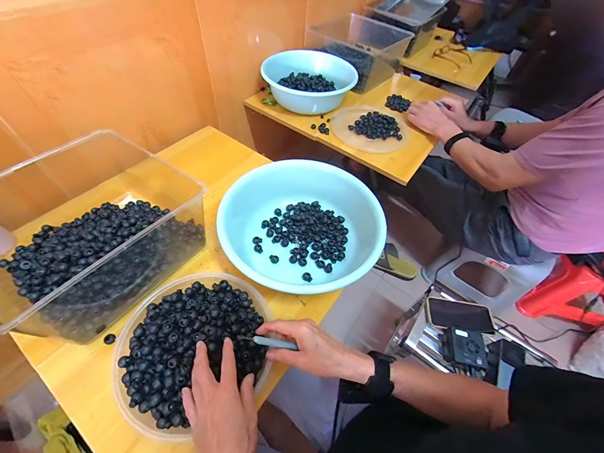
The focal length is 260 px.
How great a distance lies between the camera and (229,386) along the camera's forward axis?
12.50 inches

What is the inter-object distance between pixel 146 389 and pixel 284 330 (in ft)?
0.666

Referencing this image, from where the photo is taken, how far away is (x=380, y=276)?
1073 mm

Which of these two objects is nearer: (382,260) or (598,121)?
(598,121)

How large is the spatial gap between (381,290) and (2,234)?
1.059 meters

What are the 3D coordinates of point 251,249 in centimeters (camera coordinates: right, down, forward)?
(-10.3, 4.7, 53.6)

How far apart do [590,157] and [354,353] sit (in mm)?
622

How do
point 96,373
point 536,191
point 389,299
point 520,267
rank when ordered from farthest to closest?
point 389,299, point 520,267, point 536,191, point 96,373

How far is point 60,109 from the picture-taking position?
0.520m

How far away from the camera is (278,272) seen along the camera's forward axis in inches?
20.55

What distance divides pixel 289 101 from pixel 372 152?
0.314m

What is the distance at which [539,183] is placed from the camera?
0.638 meters

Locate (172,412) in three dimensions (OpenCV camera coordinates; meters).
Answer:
(-0.172, 0.246, 0.351)

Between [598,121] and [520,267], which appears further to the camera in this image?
[520,267]

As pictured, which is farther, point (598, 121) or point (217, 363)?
point (598, 121)

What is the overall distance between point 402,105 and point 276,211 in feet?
2.127

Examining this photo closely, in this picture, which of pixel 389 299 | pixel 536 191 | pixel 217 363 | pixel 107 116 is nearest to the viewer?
pixel 217 363

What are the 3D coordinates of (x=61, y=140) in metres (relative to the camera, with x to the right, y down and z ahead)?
(-0.492, -0.177, 0.541)

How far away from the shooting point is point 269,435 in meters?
0.756

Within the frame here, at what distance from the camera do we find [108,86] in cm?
57.6

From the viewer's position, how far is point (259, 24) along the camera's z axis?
31.95 inches

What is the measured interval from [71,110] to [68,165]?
117 millimetres

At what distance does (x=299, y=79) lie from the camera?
890 millimetres
